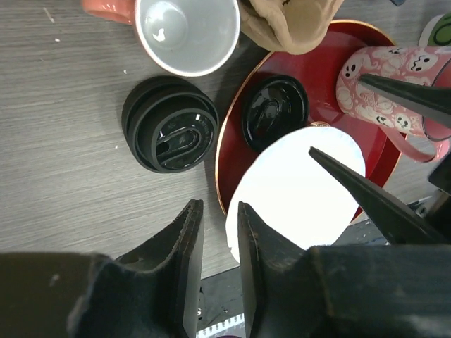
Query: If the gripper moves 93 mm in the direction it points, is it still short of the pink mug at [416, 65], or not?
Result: yes
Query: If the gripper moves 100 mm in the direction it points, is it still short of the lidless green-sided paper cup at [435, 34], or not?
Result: yes
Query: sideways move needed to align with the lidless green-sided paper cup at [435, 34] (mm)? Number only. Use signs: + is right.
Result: 277
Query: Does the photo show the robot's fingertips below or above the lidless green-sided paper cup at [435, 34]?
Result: below
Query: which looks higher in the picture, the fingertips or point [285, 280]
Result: the fingertips
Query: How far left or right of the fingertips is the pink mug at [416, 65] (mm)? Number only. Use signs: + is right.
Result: 182
